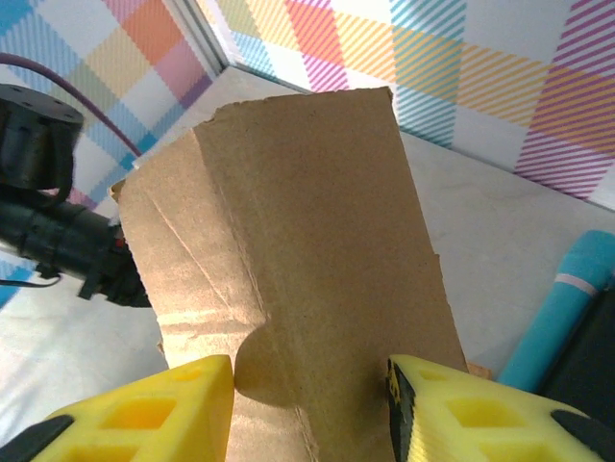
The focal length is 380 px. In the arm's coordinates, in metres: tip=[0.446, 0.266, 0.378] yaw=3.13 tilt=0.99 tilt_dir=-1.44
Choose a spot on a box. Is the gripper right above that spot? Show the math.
Box: pixel (288, 241)
Going straight down, the gripper lands at: (309, 374)
Gap right in the picture ≈ 0.001 m
Gap up in the picture ≈ 0.026 m
Picture right, in the arm's axes = (cos(yaw), sin(yaw)) = (cos(3.13), sin(3.13)) = (-1.000, 0.012)
Picture up, in the arm's axes = (-sin(yaw), cos(yaw)) = (-0.012, -1.000)
Move = gap right × picture right + gap up × picture up = 0.001 × (-1.000, 0.012) + 0.026 × (-0.012, -1.000) = (-0.001, -0.026) m
Goal = tip + move = (0.446, 0.266) + (-0.001, -0.026) = (0.445, 0.240) m
Length of the move = √((-0.001)² + (-0.026)²) = 0.026 m
Lined up (within 0.02 m)? 0.026 ≥ 0.02, so no
